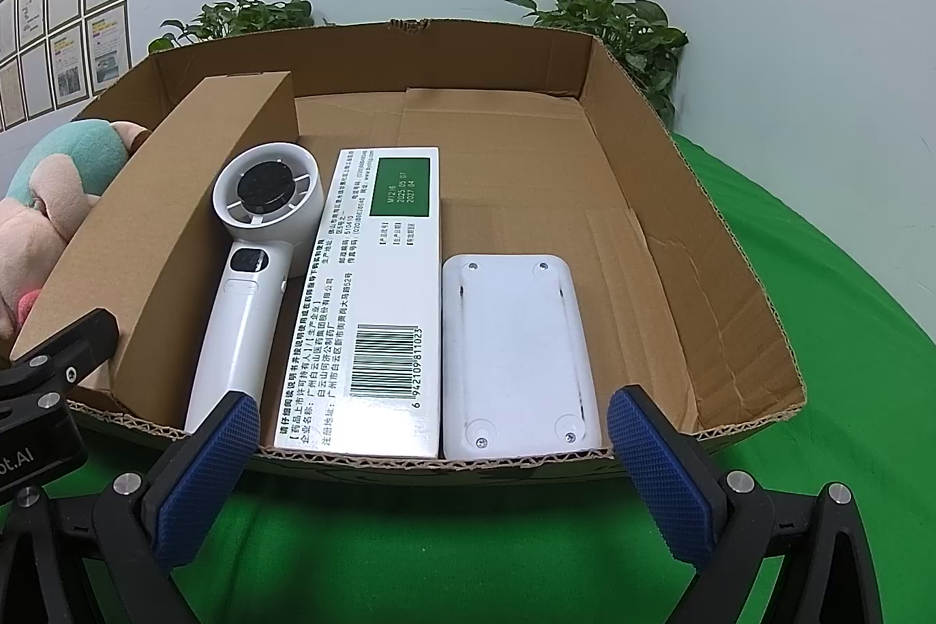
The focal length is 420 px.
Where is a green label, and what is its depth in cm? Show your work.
Location: (402, 183)
Opposite edges: (373, 187), (429, 187)
Size in pixels = 429 - 373 = 56 px
Real size: about 3.1 cm
Depth = focal length * real size / size in pixels = 420 * 3.1 / 56 = 23.2 cm
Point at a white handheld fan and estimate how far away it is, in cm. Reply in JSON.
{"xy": [269, 198], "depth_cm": 20.0}
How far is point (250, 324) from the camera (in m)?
0.178
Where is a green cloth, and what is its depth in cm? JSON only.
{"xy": [307, 580], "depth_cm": 12.7}
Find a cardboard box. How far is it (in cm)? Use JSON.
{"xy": [557, 158], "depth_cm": 31.2}
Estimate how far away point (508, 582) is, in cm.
12.9
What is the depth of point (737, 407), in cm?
14.9
